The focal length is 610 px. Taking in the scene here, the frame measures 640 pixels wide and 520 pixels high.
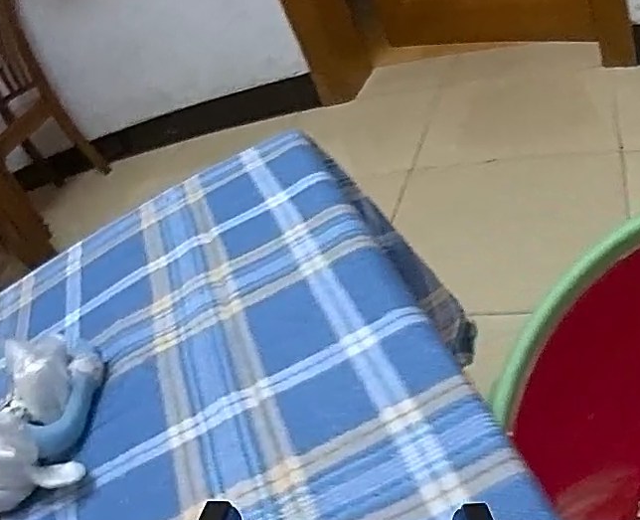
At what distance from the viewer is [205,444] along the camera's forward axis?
0.789ft

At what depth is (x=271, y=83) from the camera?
6.577ft

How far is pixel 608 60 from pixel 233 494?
173.3 centimetres

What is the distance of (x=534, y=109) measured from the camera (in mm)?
1499

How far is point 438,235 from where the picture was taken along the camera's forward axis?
48.51 inches

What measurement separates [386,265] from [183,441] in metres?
0.12

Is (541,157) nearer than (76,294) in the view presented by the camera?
No

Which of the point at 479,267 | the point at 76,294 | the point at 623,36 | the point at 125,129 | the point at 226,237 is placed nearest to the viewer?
the point at 226,237

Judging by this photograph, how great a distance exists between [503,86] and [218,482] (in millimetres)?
1651

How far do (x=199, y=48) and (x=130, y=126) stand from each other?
49.1cm

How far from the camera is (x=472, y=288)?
1.07m

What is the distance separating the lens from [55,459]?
27.0cm

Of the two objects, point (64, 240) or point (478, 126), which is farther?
point (64, 240)

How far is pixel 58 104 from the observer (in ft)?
7.14

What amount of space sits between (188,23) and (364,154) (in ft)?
2.71

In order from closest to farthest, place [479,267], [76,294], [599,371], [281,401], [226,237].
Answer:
[281,401], [599,371], [226,237], [76,294], [479,267]

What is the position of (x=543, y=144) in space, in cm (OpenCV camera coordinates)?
(51.4, -28.3, 136.0)

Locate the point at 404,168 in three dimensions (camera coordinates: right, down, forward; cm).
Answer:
(20.6, -22.8, 149.4)

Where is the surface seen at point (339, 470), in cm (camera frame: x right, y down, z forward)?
(0.6, 7.3, 20.5)

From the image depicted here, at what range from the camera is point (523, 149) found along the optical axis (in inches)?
53.99

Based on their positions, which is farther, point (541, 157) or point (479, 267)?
point (541, 157)

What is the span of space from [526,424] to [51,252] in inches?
70.89

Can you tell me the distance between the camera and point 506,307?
1.01m
